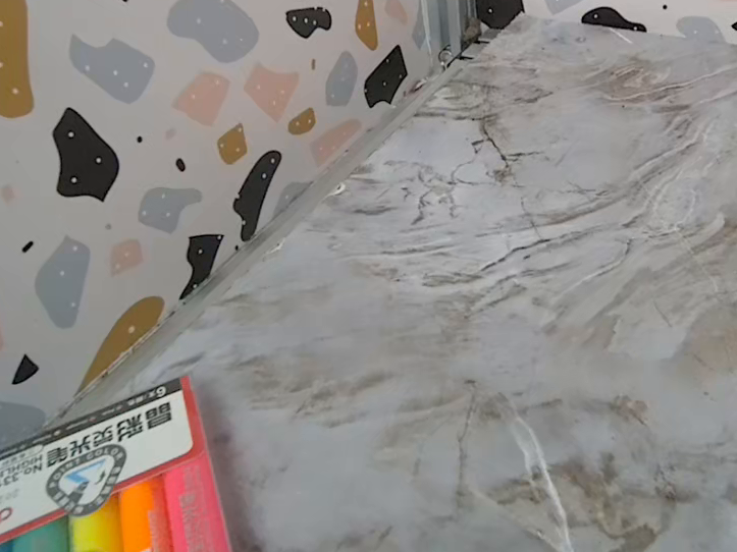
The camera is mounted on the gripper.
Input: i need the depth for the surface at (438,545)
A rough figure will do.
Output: It's about 23 centimetres away.
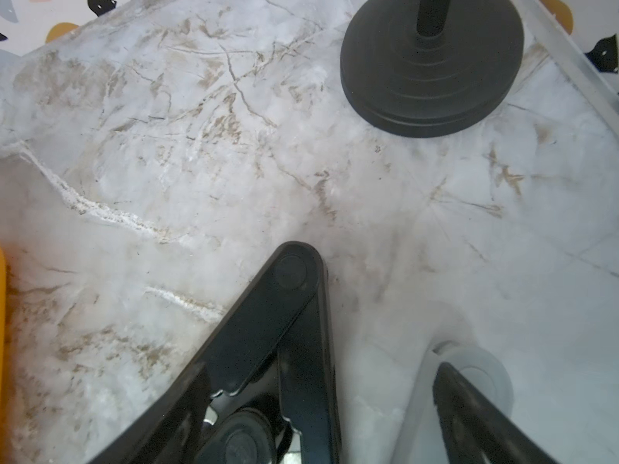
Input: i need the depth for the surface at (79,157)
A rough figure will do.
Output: It's about 23 centimetres away.
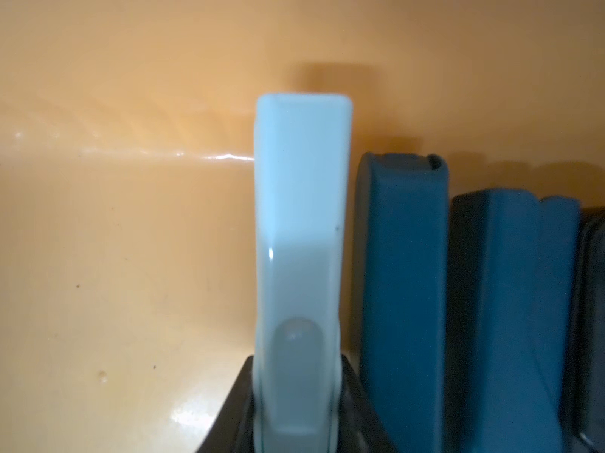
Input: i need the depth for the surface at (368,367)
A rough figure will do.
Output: It's about 8 centimetres away.
